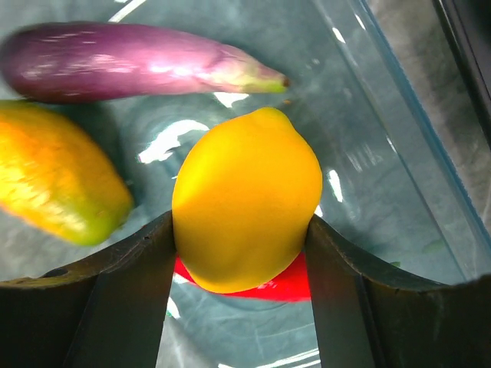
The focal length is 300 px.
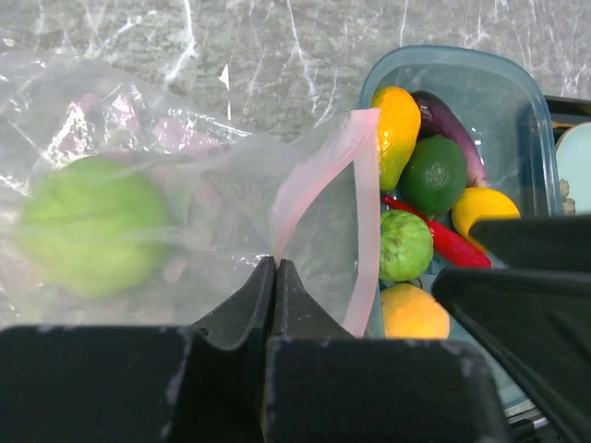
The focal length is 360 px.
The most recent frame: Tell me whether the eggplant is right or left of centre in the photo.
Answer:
Right
